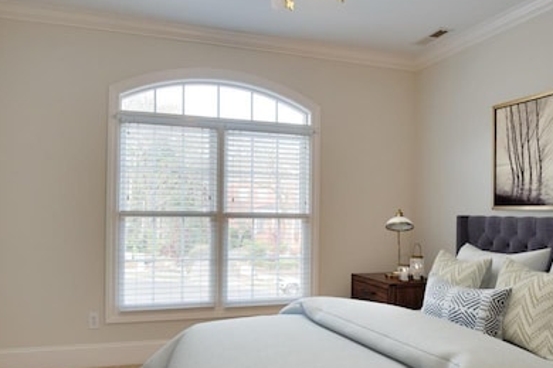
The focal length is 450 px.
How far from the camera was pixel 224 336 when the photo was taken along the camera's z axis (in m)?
2.33

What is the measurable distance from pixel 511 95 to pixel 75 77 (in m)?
3.40

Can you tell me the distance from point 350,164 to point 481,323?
2271 millimetres

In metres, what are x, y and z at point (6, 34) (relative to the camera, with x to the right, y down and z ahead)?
(-2.06, -1.14, 3.34)

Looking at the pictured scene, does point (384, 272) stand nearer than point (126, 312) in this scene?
No

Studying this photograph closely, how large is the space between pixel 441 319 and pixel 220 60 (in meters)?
2.76

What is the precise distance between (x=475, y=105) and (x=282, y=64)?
5.54ft

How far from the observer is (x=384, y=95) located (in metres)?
4.66

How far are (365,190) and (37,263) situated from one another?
3006 millimetres

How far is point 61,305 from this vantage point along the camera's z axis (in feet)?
11.1

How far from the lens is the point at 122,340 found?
353 centimetres

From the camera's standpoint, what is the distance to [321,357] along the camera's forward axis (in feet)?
6.38

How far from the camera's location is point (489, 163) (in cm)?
386

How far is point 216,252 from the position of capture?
152 inches

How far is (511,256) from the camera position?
10.0 feet

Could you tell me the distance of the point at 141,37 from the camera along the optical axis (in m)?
3.74

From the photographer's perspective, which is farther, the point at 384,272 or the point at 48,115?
the point at 384,272

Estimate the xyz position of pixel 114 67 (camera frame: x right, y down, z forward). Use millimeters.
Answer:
(-1334, -951, 3642)

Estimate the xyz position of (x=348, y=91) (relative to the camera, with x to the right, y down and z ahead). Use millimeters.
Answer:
(670, -884, 4501)

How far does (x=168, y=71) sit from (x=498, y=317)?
297 centimetres
